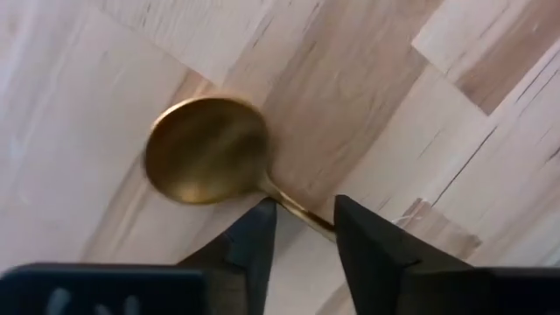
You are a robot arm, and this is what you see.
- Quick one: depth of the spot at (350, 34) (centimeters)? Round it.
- The spot at (350, 34) sits about 9 cm away.
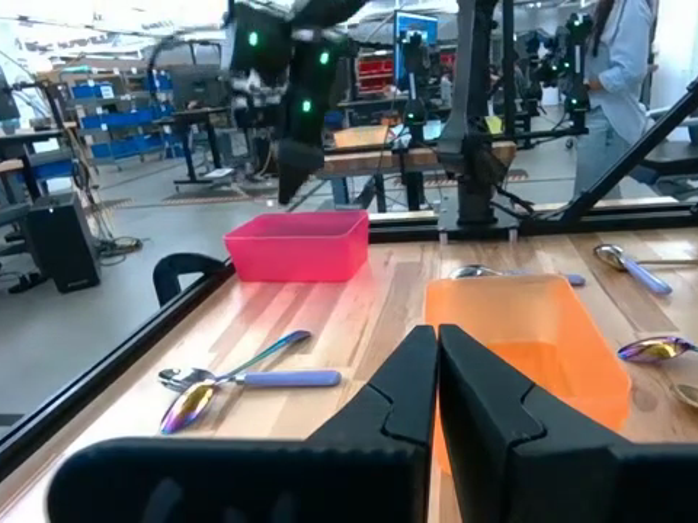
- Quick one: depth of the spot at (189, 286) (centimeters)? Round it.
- The spot at (189, 286) sits about 65 cm away.
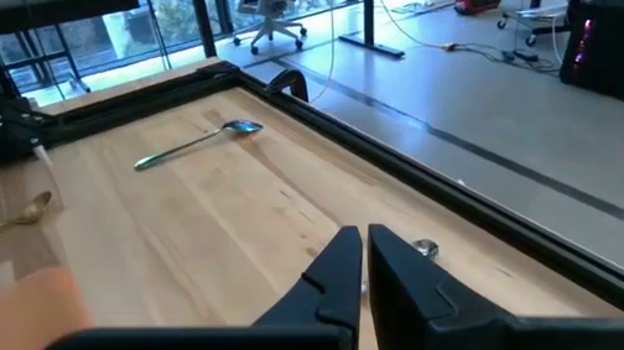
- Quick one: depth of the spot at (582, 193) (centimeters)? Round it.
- The spot at (582, 193) sits about 167 cm away.
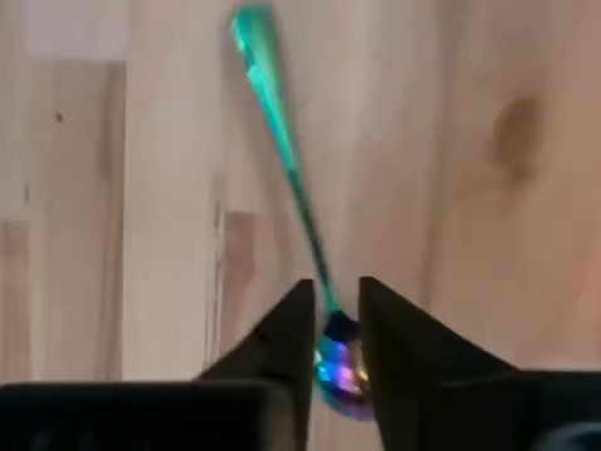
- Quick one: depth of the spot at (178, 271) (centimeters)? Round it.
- The spot at (178, 271) sits about 17 cm away.
